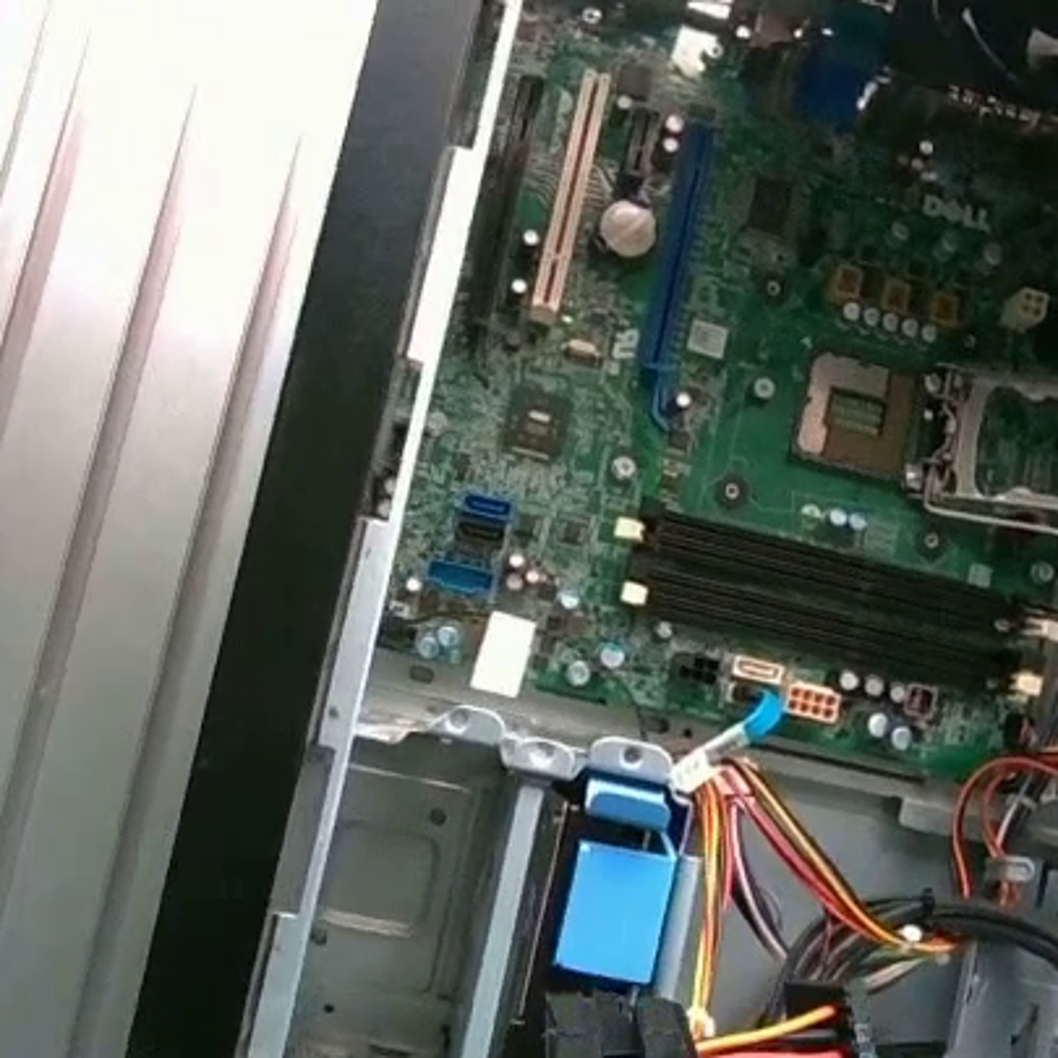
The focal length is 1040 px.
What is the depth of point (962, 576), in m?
0.369
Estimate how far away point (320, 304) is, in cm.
19.3
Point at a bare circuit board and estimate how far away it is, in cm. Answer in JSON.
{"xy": [722, 288], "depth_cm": 36.5}
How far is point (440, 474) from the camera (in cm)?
35.0
